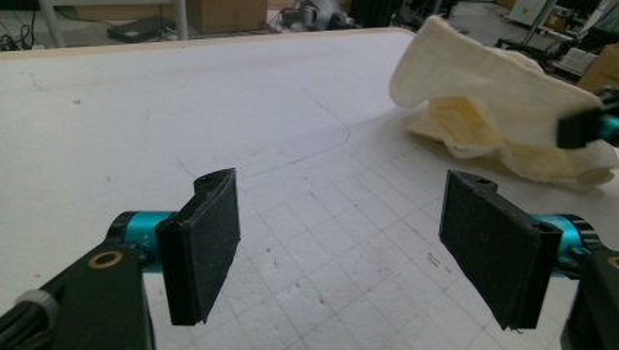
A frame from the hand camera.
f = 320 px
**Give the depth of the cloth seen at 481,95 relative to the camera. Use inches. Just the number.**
9.1

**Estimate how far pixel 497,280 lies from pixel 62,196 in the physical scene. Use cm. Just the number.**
21.2

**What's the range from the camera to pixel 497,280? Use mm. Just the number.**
76

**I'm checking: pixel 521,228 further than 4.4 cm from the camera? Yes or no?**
yes

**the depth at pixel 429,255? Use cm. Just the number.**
18.9

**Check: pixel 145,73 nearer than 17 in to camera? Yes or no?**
yes

